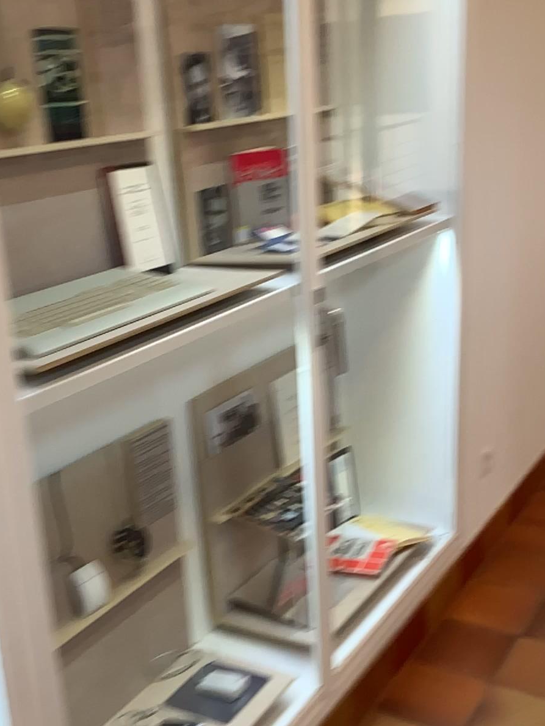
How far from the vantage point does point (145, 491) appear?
7.46 feet

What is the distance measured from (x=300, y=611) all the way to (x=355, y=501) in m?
0.69

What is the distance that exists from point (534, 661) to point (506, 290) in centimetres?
119

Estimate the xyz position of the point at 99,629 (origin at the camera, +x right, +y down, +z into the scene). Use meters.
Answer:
(-0.38, 0.58, 2.10)

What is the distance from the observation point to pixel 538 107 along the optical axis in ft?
10.1

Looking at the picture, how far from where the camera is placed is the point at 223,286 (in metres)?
1.90

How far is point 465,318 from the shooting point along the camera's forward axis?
9.91ft

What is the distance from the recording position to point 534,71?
3.05m

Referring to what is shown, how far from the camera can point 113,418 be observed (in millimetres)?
1725

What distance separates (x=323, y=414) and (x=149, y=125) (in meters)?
0.73

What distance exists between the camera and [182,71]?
7.35 ft

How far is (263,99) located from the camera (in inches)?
90.3

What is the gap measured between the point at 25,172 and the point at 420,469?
5.46 ft

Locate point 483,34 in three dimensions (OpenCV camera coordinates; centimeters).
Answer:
(64, -100, 302)

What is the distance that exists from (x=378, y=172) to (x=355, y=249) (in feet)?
1.29

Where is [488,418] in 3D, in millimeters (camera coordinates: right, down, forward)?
(716, 186, 3270)

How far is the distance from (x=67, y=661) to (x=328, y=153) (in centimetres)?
152

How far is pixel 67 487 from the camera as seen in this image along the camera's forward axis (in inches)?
78.4
